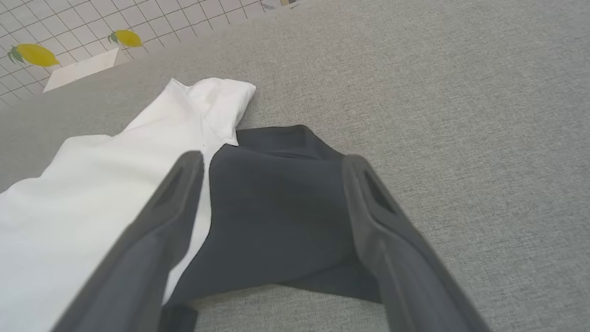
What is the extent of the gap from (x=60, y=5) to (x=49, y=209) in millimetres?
789

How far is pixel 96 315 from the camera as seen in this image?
2.42 inches

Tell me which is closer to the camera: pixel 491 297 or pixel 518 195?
pixel 491 297

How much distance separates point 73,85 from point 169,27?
21.08 inches

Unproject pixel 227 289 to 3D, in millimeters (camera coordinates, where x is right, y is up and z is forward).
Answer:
(-41, -74, 219)

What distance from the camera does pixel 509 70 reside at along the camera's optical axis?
0.27 metres

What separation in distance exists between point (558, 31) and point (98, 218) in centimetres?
37.3

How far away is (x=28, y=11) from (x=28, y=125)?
0.62m

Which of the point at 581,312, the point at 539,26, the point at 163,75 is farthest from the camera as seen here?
the point at 163,75

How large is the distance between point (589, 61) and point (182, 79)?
1.120 feet

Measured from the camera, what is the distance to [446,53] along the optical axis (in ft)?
0.95

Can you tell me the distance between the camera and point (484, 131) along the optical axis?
0.807 feet

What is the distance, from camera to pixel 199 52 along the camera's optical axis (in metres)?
0.39

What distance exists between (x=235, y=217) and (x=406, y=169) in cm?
11.5

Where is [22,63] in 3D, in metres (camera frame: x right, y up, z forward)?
(-0.752, 0.280, 0.885)

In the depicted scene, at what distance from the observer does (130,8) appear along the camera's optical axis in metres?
0.82

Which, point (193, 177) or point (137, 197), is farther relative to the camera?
point (137, 197)

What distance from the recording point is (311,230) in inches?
8.54

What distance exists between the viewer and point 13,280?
8.69 inches

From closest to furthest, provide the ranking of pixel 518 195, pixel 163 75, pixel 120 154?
pixel 518 195 → pixel 120 154 → pixel 163 75

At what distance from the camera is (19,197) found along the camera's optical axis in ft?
0.85

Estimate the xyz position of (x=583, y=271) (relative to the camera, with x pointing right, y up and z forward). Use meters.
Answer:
(0.145, -0.053, 0.195)

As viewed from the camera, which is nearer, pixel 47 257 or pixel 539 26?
pixel 47 257
